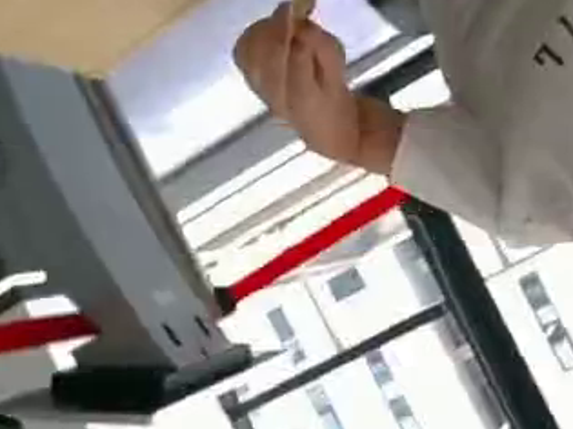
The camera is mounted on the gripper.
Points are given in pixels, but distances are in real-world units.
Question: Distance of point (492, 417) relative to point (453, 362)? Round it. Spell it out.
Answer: thirty-two centimetres

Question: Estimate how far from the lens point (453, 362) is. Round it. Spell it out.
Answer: three hundred seventy-three centimetres

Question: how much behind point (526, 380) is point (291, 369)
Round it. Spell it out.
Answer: sixty-nine centimetres

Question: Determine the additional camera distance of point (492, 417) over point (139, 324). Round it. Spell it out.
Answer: two hundred twenty-eight centimetres

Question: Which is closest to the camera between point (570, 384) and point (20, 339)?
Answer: point (20, 339)

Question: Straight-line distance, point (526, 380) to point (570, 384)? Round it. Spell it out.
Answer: twenty centimetres

